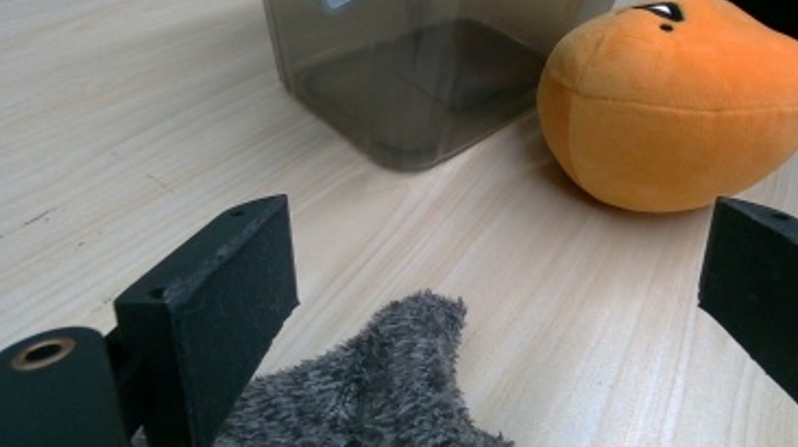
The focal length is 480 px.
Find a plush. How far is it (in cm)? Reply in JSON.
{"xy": [685, 94], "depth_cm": 19.8}
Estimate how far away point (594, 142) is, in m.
0.222
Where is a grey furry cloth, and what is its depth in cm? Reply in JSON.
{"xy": [373, 395], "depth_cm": 14.6}
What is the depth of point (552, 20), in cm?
26.5
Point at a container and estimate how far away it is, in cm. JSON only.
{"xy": [421, 11], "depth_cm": 18.9}
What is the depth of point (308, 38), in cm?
24.5
